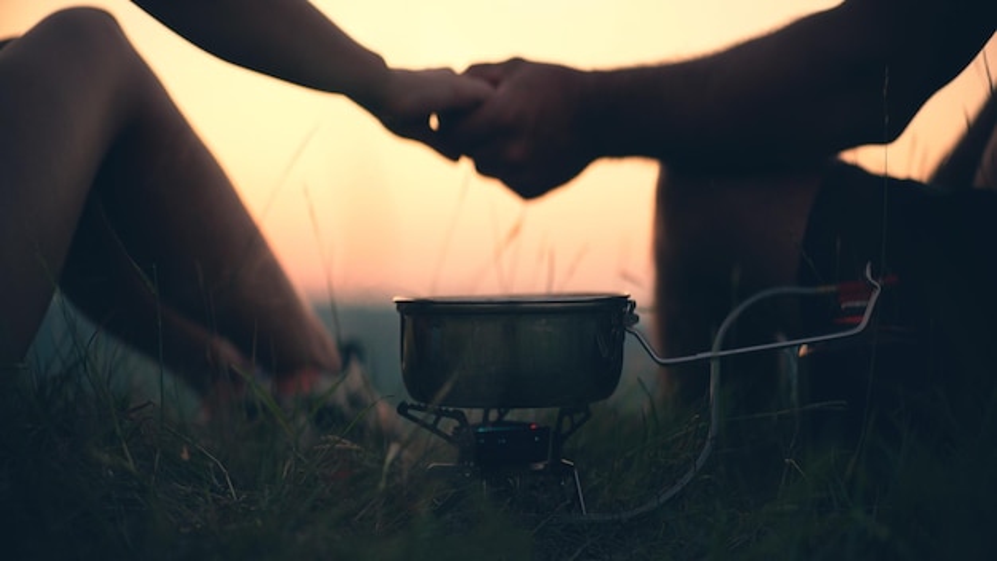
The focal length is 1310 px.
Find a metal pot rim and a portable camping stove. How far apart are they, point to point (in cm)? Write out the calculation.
Metal pot rim: at (512, 303), depth: about 81.6 cm
Portable camping stove: at (508, 455), depth: about 85.4 cm
Offset in the image plane: about 10.0 cm
Depth offset = 85.4 - 81.6 = 3.8 cm
Straight-line distance = sqrt(offset in the image plane^2 + depth offset^2) = sqrt(10.0^2 + 3.8^2) = 10.7 cm
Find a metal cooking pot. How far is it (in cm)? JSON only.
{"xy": [548, 346], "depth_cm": 82.5}
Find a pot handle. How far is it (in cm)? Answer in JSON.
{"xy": [765, 346], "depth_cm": 84.6}
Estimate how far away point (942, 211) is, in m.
0.951
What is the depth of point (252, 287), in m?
1.132
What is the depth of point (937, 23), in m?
0.950
